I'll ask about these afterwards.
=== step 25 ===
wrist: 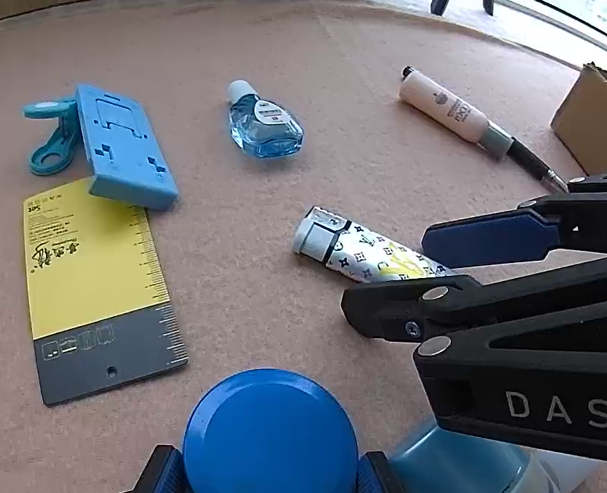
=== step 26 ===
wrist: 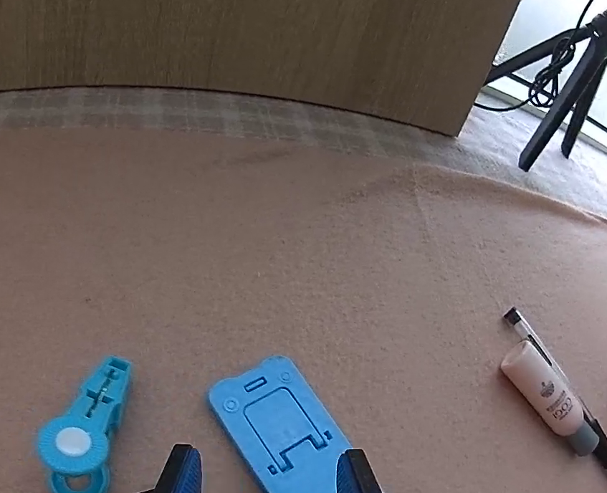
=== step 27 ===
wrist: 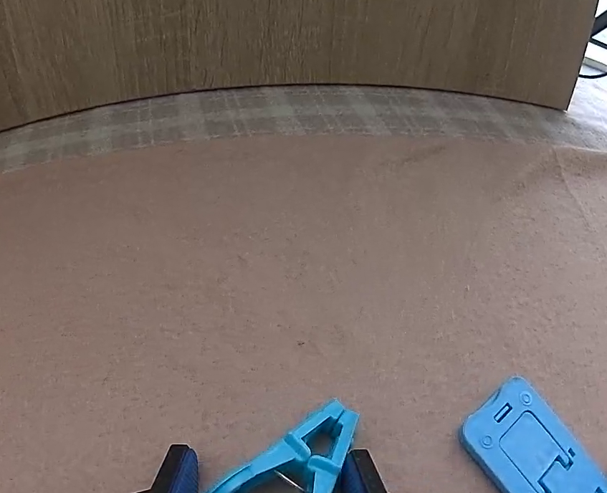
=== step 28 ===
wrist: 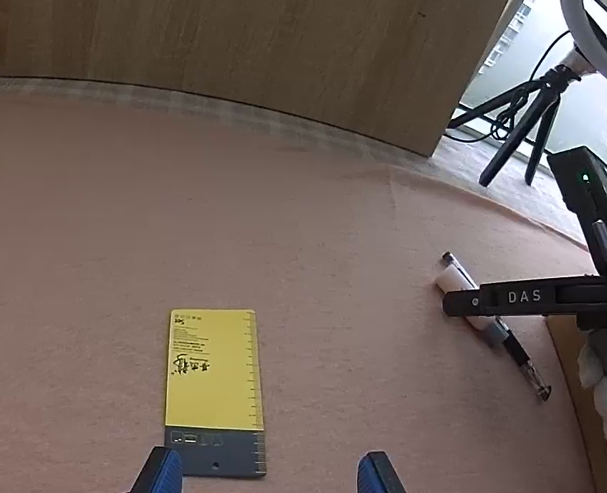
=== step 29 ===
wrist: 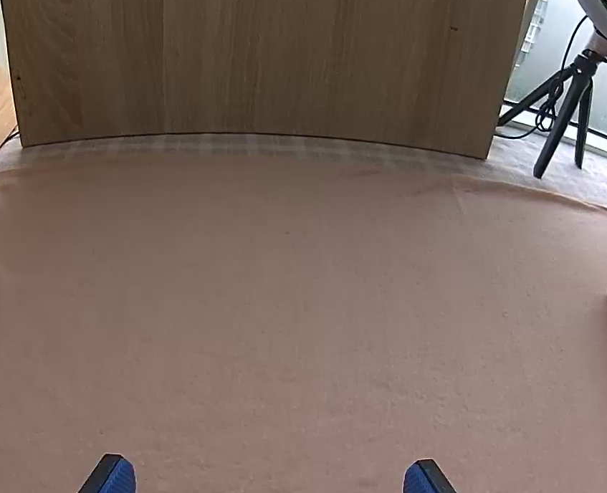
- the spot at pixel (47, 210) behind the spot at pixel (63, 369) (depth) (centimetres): 10.7
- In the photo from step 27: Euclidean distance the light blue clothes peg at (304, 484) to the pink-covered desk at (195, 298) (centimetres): 7.4
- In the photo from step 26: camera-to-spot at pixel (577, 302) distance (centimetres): 26.8
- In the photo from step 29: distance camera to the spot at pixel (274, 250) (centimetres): 34.5
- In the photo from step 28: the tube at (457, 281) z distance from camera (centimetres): 32.4
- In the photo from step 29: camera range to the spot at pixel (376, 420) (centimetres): 25.2
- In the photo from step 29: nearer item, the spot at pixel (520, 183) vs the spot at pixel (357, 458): spot at pixel (357, 458)
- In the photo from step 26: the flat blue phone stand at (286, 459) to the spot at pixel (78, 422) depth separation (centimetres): 3.1
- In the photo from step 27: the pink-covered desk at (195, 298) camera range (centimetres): 15.1
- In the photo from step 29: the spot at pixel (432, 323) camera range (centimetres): 31.5
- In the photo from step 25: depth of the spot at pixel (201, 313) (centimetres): 14.5
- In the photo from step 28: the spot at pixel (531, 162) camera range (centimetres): 57.9
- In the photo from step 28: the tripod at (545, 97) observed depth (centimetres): 47.2
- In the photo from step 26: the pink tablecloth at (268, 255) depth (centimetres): 19.9
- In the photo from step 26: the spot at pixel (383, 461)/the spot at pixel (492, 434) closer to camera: spot at pixel (383, 461)
